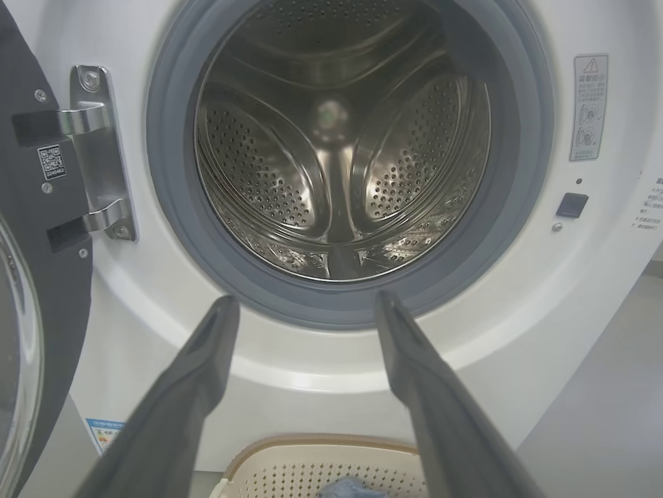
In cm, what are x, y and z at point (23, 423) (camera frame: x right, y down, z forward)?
(-14.2, 8.0, 14.1)

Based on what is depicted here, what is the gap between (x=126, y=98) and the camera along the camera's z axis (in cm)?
25.4

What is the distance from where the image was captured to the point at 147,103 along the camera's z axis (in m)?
0.26

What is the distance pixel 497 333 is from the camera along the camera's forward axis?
370 millimetres

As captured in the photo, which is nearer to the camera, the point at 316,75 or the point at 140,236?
the point at 140,236

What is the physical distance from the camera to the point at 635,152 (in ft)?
0.93

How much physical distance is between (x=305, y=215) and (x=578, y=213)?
47.4 centimetres

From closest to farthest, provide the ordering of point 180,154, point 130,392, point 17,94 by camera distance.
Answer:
point 17,94
point 180,154
point 130,392

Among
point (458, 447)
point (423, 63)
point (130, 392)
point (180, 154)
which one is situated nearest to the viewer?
point (458, 447)

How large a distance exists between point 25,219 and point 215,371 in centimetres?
21.0

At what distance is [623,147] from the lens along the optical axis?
287mm

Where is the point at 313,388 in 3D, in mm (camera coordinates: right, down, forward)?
(-22, 163, 389)

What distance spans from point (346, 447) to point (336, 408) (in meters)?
0.07

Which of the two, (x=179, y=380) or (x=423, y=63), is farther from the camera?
(x=423, y=63)

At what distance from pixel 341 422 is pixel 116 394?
27.3 centimetres

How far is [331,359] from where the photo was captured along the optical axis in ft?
1.28

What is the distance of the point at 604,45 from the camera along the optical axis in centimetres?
25.6

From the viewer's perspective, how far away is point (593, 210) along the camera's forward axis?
0.32 meters

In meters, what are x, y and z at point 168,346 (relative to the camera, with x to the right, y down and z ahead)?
(-0.172, 0.103, 0.344)

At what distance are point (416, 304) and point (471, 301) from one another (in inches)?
2.35

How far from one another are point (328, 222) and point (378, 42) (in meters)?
0.33

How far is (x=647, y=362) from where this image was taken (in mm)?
845

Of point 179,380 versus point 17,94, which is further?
point 17,94
